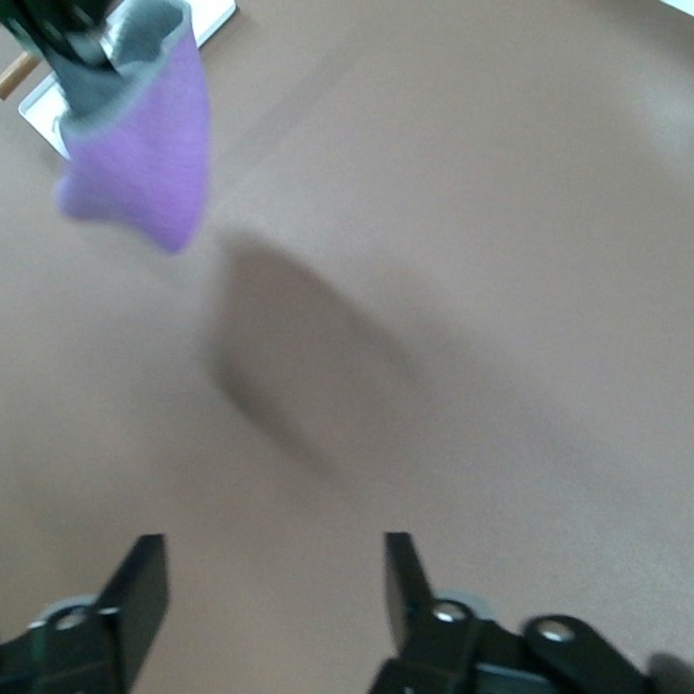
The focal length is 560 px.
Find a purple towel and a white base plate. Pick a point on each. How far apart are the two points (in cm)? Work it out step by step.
Purple towel: pixel (133, 126), depth ≈ 32.1 cm
White base plate: pixel (44, 104), depth ≈ 58.5 cm
Offset across the image ≈ 22.2 cm
Depth offset = 58.5 − 32.1 = 26.4 cm
Distance = √(offset across the image² + depth offset²) = √(22.2² + 26.4²) = 34.5 cm
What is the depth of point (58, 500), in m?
0.490
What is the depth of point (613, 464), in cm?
41.6
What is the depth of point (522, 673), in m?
0.100
